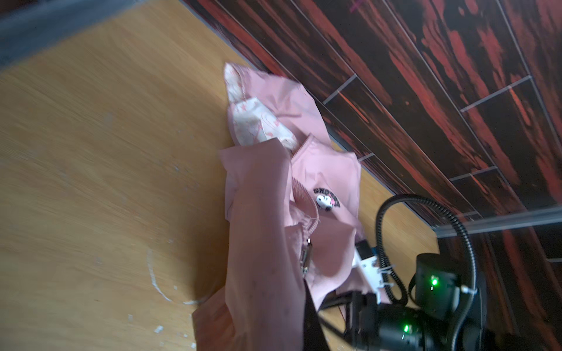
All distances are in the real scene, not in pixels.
[INFO] d(pixel (353, 215), pixel (85, 194)): 0.464 m.
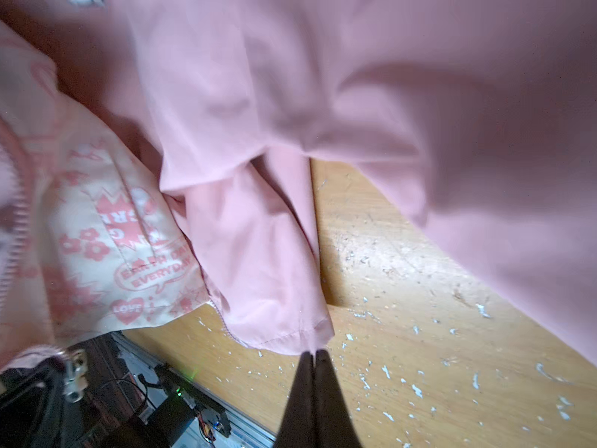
[INFO] d(pixel (332, 225), pixel (456, 49)): 0.108 m.
